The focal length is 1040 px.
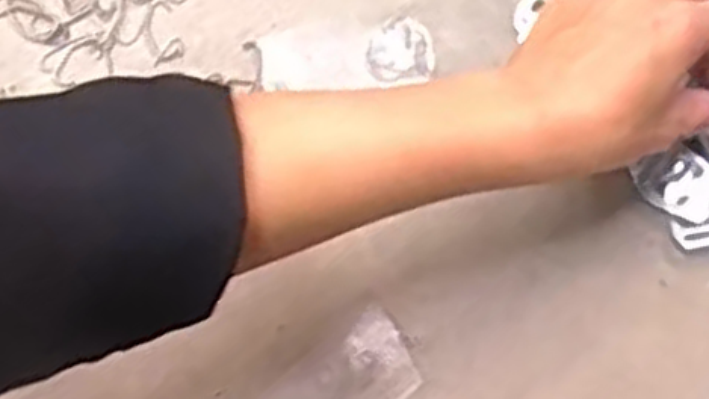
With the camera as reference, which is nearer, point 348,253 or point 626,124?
point 626,124

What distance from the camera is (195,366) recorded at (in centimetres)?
48.2

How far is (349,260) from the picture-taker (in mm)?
481

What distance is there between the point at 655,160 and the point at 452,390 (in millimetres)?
139

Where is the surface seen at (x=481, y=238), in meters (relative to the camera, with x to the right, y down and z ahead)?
(0.059, 0.018, 0.478)

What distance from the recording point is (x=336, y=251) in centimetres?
48.2

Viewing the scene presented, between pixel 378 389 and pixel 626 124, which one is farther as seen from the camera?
pixel 378 389

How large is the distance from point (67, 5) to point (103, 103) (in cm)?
20.9

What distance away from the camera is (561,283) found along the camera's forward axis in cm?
46.8

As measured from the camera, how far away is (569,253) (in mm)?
471

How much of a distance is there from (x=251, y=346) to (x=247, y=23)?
6.05 inches

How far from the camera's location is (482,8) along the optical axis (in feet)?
1.631

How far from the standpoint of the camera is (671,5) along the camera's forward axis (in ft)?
1.263

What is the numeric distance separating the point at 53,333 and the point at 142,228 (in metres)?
0.045

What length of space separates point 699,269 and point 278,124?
221 millimetres

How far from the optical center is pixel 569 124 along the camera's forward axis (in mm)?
372

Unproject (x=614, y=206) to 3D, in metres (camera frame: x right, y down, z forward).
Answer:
(0.120, 0.003, 0.473)

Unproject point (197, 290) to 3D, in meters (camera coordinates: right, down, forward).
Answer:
(-0.050, 0.029, 0.346)

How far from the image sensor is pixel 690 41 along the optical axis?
382 mm

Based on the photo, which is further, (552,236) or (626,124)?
(552,236)

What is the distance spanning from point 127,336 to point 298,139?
0.086 m
